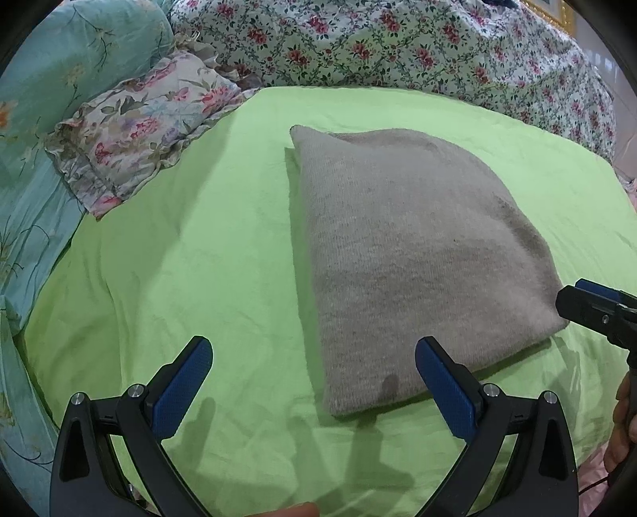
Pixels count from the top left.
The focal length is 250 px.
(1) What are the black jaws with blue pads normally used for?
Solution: They are used for gripping and picking up objects.
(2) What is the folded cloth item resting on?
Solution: A light green sheet
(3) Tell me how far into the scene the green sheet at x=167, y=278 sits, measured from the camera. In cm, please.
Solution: 22.3 cm
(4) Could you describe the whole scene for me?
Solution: A greyish-brown piece of knitted-looking fabric lies folded on a light green sheet, with flower-patterned fabrics and a teal cover around it. Black gripper jaws with dark blue pads reach in from the bottom and right, and parts of someone's hands show at the edges.
